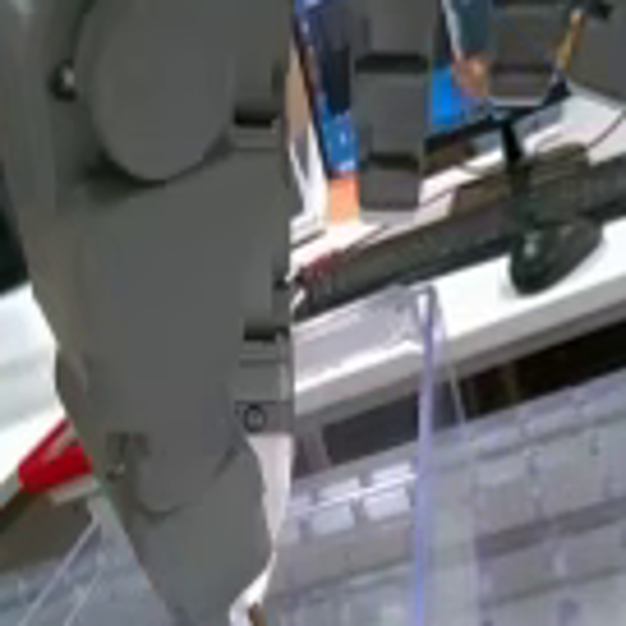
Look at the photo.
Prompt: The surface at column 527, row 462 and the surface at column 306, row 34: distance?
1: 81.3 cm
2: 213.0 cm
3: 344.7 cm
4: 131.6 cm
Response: 1

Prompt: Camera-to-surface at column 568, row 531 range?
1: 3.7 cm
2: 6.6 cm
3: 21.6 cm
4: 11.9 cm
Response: 3

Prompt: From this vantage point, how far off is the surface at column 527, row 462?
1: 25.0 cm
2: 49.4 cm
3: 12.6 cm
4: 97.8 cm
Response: 1

